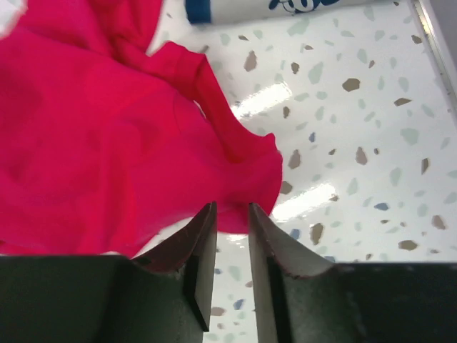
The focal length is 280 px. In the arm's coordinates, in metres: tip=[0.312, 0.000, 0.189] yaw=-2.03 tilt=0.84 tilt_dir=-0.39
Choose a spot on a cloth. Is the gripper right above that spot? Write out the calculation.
Cloth: pixel (113, 155)
Where the gripper would land: (243, 187)
Gap right in the picture ≈ -0.135 m
Gap up in the picture ≈ 0.034 m
Picture right, in the arm's axes = (cos(yaw), sin(yaw)) = (cos(-2.03), sin(-2.03)) = (-0.443, -0.896)
Picture up, in the arm's axes = (-sin(yaw), cos(yaw)) = (0.896, -0.443)
Move = gap right * picture right + gap up * picture up = -0.135 * (-0.443, -0.896) + 0.034 * (0.896, -0.443) = (0.090, 0.106) m
New position = tip + move = (0.312, 0.000) + (0.090, 0.106) = (0.402, 0.106) m
Length of the move = sqrt(0.090^2 + 0.106^2) = 0.139 m
Lined up (within 0.02 m)? 0.139 >= 0.02, so no
